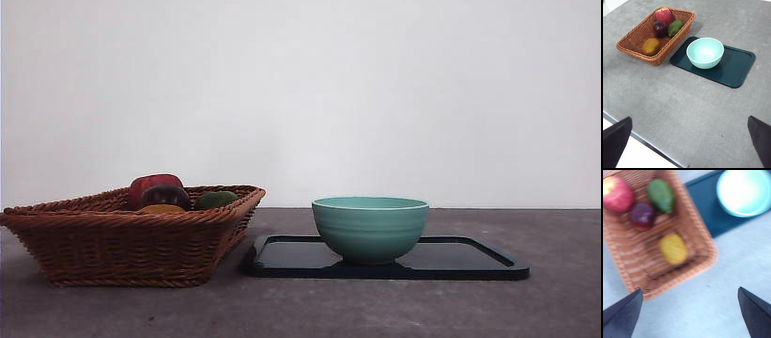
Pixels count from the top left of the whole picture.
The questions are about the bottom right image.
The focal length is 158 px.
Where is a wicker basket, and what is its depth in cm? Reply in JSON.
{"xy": [622, 261], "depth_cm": 32.9}
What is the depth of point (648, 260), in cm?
38.0
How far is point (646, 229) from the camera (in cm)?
36.1
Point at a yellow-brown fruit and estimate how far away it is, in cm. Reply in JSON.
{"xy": [673, 249], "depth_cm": 33.5}
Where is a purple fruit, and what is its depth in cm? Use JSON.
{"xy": [641, 215], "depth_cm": 33.6}
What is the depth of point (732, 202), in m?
0.401
